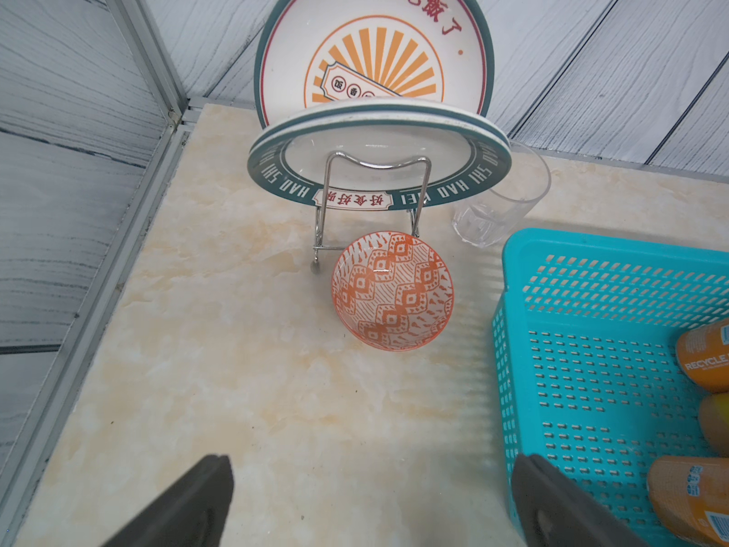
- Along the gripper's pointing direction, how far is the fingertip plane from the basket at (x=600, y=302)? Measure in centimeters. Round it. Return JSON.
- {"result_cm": 21}
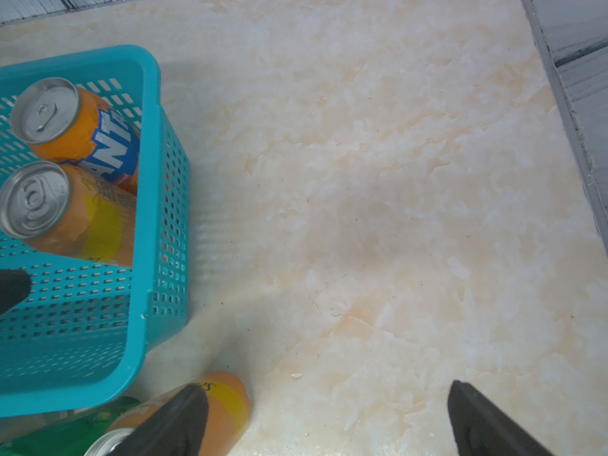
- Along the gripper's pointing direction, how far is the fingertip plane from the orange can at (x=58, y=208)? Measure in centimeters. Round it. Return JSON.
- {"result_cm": 10}
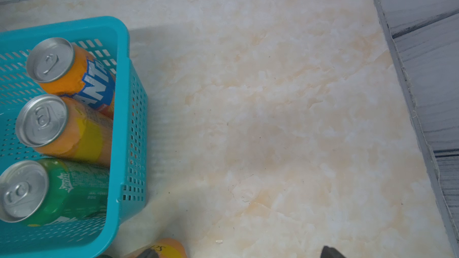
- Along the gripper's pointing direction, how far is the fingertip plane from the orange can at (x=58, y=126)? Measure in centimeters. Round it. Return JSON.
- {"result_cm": 10}
